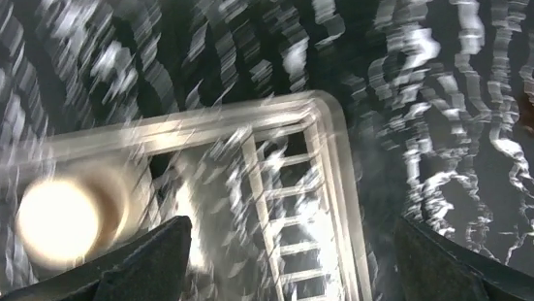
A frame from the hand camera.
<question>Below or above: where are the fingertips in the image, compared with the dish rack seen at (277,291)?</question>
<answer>In the image, the fingertips are above the dish rack seen at (277,291).</answer>
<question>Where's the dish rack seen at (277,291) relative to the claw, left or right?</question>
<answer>Looks like left.</answer>
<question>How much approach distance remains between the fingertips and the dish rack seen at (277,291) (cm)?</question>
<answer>Looks like 9.5 cm.</answer>
